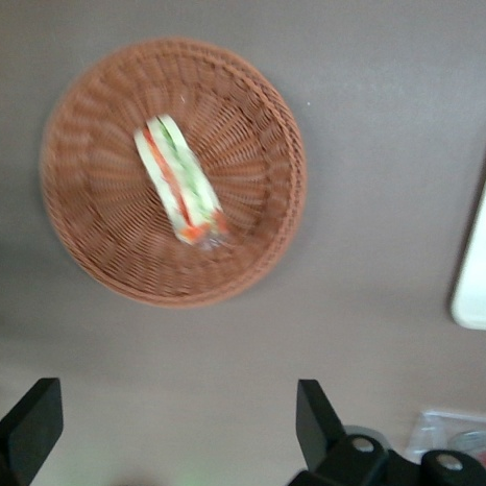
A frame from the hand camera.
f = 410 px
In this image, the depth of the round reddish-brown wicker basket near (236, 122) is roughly 0.464 metres.
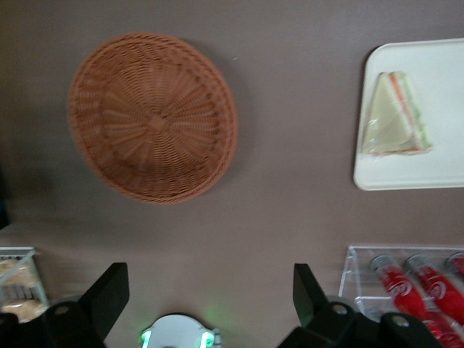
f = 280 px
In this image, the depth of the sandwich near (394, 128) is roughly 0.510 metres.
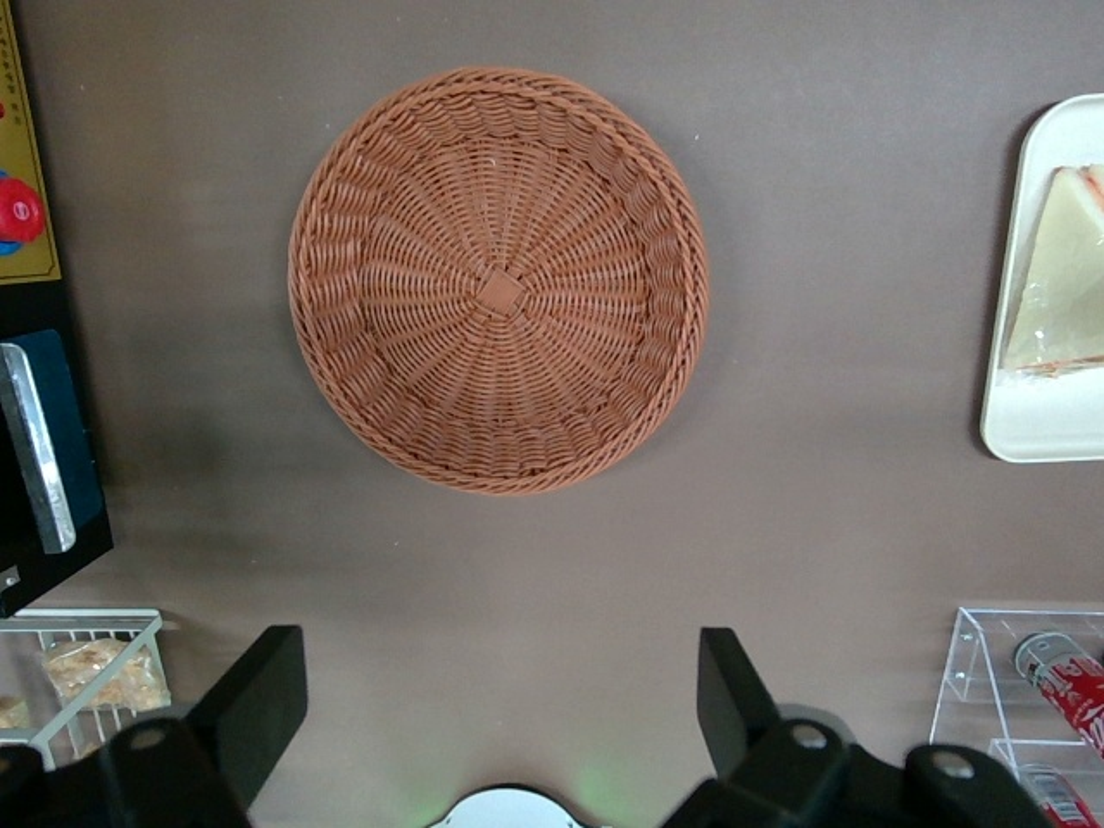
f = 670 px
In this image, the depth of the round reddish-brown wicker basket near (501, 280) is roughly 0.501 metres.
